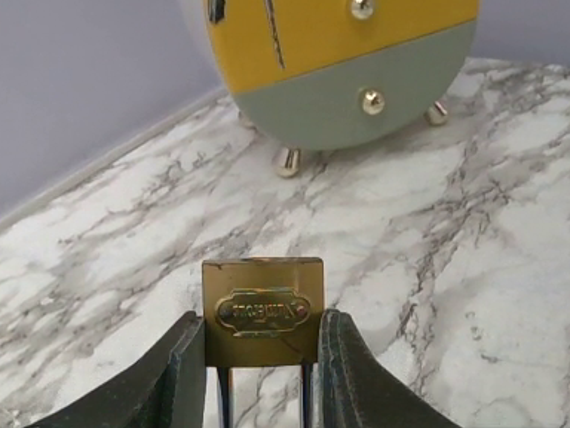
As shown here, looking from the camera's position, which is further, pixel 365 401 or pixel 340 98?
pixel 340 98

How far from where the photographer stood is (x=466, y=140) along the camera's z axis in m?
0.525

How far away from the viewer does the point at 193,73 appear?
0.746 meters

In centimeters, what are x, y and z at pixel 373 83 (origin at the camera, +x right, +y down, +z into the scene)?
(7.4, -10.7, 49.2)

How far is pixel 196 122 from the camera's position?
2.226 feet

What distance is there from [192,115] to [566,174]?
1.387 ft

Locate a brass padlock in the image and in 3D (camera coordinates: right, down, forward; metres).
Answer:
(263,312), at (-0.005, 0.024, 0.139)

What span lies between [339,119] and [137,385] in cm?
42.7

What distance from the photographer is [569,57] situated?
0.625 m

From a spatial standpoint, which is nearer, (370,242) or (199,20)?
(370,242)

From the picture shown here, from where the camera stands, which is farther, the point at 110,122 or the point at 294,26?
the point at 110,122

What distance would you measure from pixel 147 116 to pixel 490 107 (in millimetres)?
390

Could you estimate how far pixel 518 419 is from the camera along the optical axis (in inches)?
11.31

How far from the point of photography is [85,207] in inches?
22.35

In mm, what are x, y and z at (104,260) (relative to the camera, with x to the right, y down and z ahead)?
(-150, 39, 483)

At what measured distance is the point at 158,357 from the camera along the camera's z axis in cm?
10.8

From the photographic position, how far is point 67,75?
2.046 ft

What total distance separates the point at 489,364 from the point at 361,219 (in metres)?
0.170
